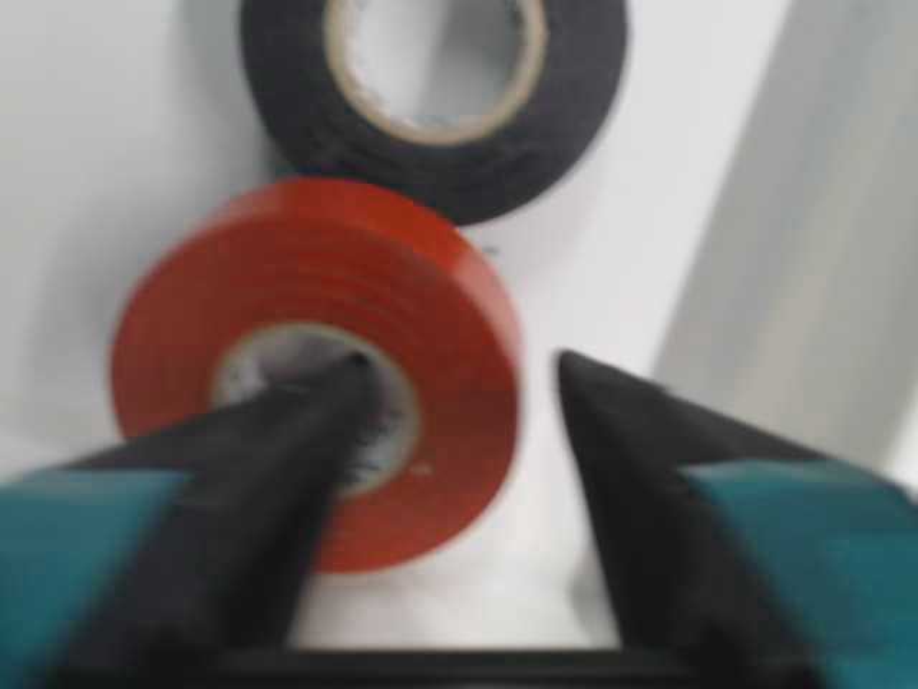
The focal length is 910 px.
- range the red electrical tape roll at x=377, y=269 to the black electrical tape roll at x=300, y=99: 3.8 centimetres.
